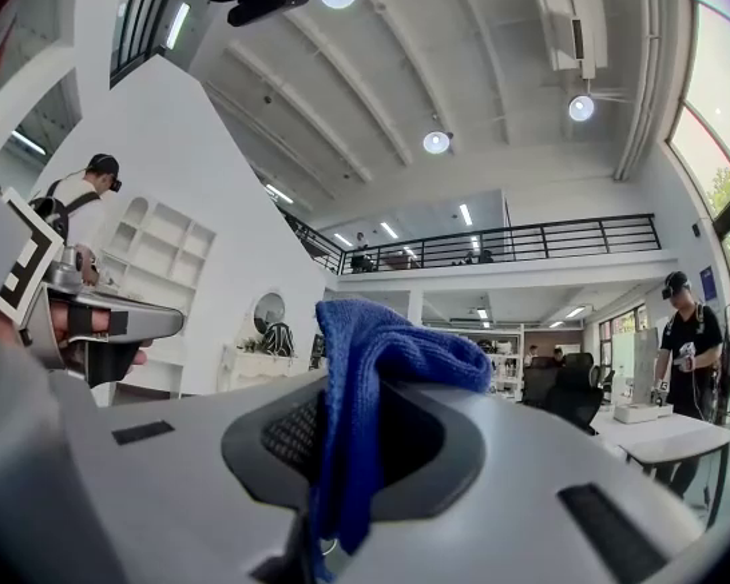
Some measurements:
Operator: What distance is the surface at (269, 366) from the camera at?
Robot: 182.8 cm.
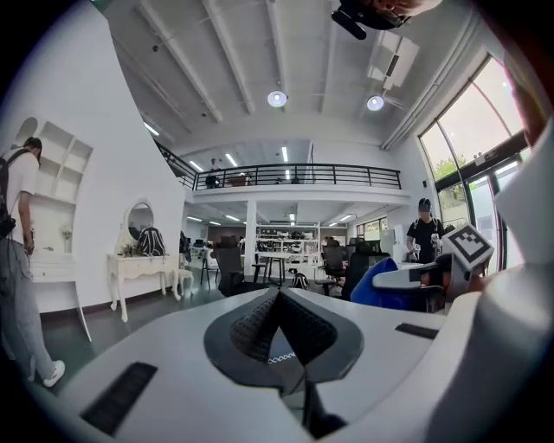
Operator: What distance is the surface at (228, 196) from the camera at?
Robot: 351.1 cm.
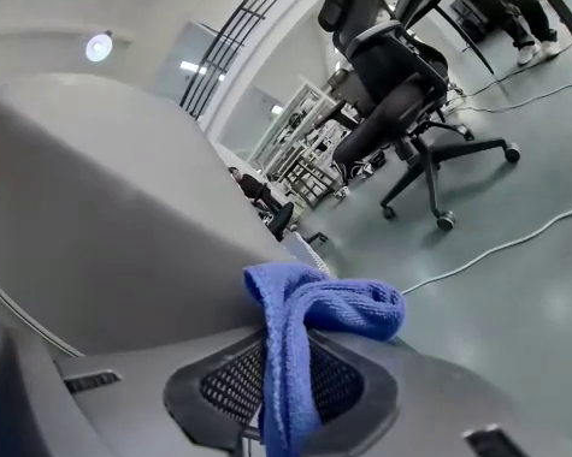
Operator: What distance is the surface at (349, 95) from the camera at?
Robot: 183.7 cm.
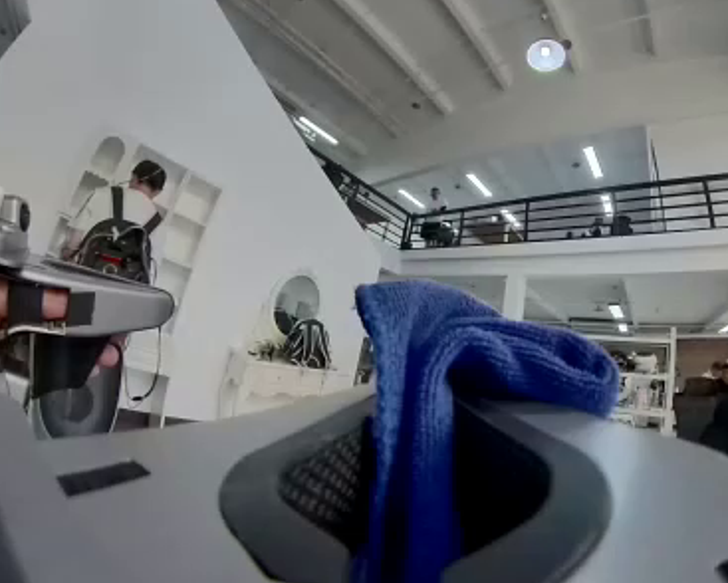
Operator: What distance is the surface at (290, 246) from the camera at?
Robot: 232.7 cm.
